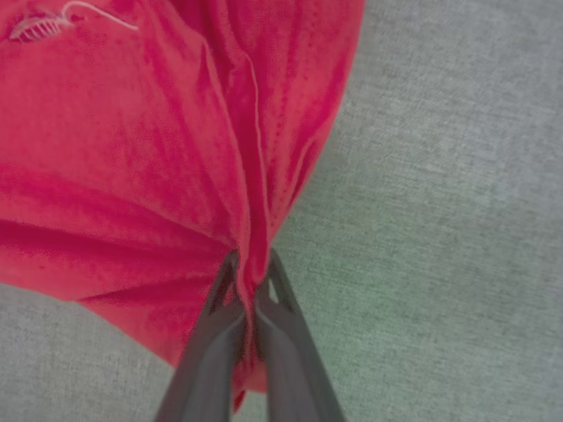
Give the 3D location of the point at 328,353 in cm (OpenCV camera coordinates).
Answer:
(1.6, 4.8, 12.3)

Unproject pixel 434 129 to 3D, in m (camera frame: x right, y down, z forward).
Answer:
(0.048, -0.026, 0.114)

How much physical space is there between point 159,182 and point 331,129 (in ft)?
0.185

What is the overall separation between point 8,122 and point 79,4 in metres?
0.044

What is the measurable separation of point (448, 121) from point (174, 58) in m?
0.087

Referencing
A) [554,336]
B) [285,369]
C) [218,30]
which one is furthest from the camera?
[554,336]

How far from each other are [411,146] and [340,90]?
29 mm

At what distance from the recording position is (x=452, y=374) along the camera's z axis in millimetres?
125

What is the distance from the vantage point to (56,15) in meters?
0.100

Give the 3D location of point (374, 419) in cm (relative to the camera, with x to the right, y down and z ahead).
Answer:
(3.2, 7.2, 12.7)

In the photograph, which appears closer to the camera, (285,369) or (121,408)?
(285,369)

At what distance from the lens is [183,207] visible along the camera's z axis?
0.346 ft

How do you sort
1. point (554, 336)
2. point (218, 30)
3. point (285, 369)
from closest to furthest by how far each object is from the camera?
point (285, 369), point (218, 30), point (554, 336)

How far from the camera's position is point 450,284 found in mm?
121

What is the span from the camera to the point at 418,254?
4.67 inches

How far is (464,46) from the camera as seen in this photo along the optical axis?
11.2cm

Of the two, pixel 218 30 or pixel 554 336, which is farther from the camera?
pixel 554 336

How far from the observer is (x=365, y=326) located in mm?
122

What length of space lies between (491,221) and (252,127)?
8.2 cm

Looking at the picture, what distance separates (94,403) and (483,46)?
0.595 ft

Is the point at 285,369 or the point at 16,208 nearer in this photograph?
the point at 285,369

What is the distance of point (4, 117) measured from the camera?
0.102 metres

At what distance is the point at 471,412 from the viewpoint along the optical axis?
12.8 centimetres
